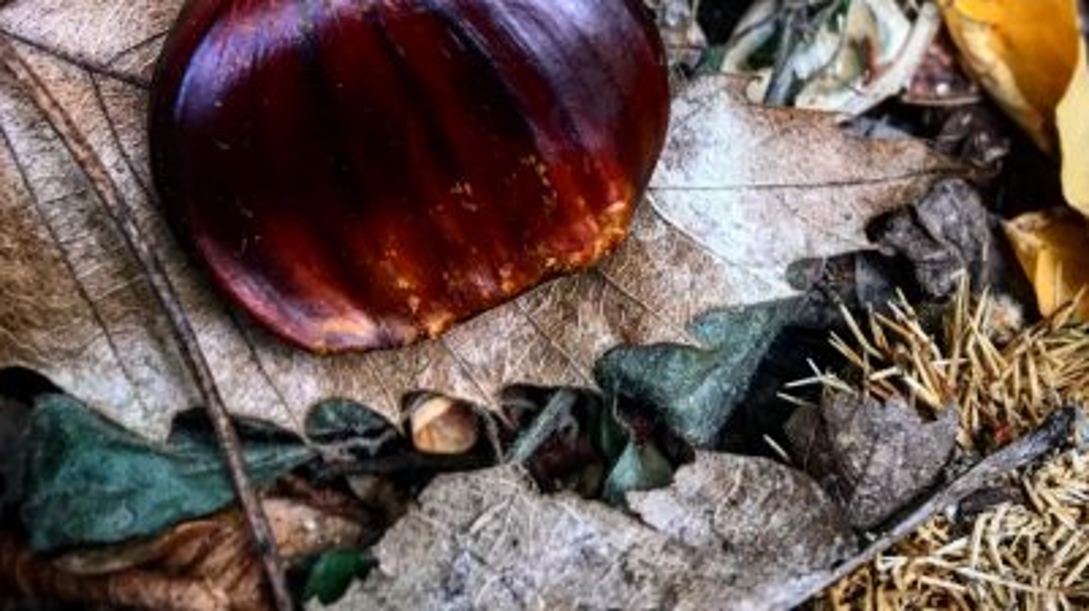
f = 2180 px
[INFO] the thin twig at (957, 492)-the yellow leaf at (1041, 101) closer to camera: the thin twig
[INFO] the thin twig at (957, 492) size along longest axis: 2 centimetres
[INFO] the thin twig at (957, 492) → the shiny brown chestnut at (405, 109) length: 4 centimetres
